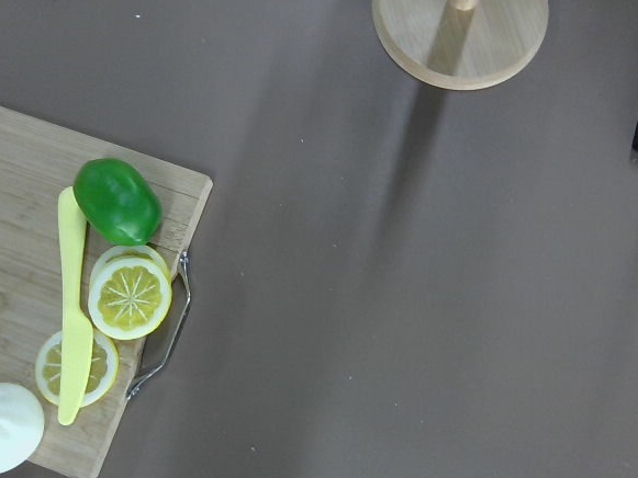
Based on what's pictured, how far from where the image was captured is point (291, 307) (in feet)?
1.284

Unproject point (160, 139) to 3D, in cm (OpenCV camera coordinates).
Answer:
(-13.0, -8.1, 41.9)

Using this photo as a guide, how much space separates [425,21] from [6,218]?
37.2cm

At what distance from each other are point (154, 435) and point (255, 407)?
7.6 centimetres

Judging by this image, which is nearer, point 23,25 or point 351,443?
point 351,443

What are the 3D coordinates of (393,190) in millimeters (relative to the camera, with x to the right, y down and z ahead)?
(60, -39, 410)

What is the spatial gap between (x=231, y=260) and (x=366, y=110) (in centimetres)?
16.7

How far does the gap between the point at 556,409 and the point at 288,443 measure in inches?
7.92

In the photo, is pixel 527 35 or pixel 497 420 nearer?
pixel 497 420

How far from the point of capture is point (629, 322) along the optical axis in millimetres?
388

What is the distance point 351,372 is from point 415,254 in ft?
0.340

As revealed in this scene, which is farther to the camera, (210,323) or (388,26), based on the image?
(388,26)

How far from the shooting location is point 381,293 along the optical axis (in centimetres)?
39.3

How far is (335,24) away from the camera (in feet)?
1.442

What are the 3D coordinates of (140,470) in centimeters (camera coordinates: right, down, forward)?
(-13.0, 16.9, 36.7)

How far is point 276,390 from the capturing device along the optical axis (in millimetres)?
379

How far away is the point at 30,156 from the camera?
405mm

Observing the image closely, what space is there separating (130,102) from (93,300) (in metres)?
0.170

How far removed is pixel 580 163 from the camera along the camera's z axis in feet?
1.356

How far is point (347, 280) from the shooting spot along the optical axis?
39.5 cm

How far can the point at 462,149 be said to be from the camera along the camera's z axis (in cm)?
41.6
